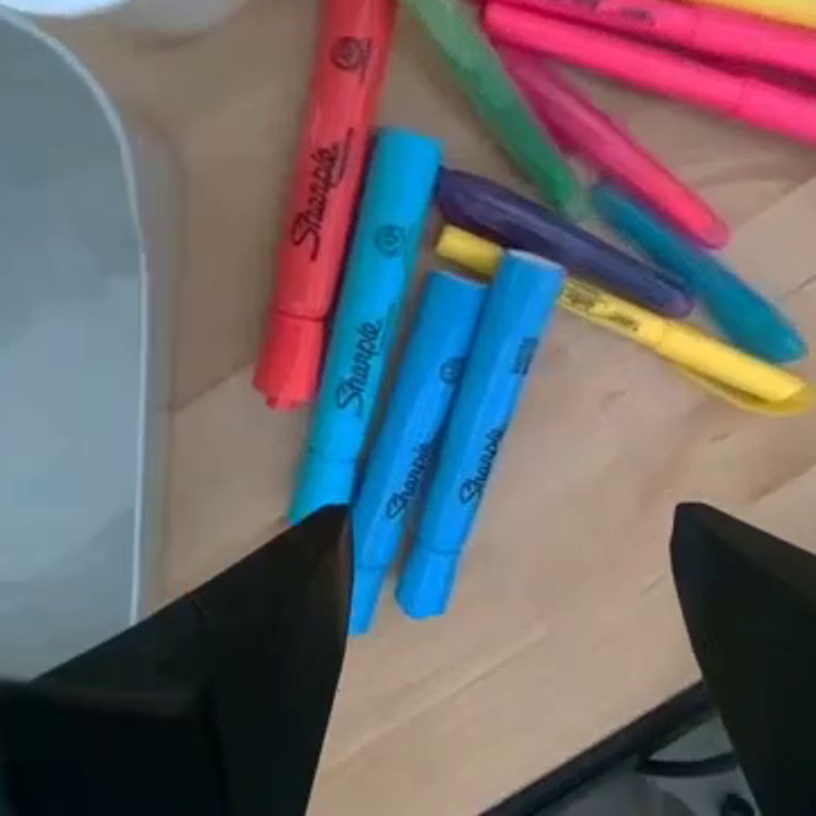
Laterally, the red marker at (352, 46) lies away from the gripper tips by 35 mm to the left.
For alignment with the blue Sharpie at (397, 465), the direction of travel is left.
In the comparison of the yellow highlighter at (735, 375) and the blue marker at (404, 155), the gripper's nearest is the blue marker.
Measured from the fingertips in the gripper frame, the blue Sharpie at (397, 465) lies 27 mm to the left, 33 mm down and 103 mm forward.
